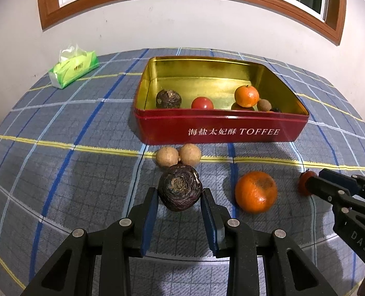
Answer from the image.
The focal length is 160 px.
Of the red tin seen at [219, 131] and the small brown fruit seen at [263, 105], the more remote from the camera is the small brown fruit.
The z-distance from the camera to the red tomato seen at [202, 103] is 205 mm.
The distance between the lens and the large mandarin seen at [255, 192] is 124 mm.
The depth at the surface at [203, 140] is 189 mm.
distance from the large mandarin seen at [255, 192] to the blue-grey plaid tablecloth seen at [48, 172] is roughly 248 mm
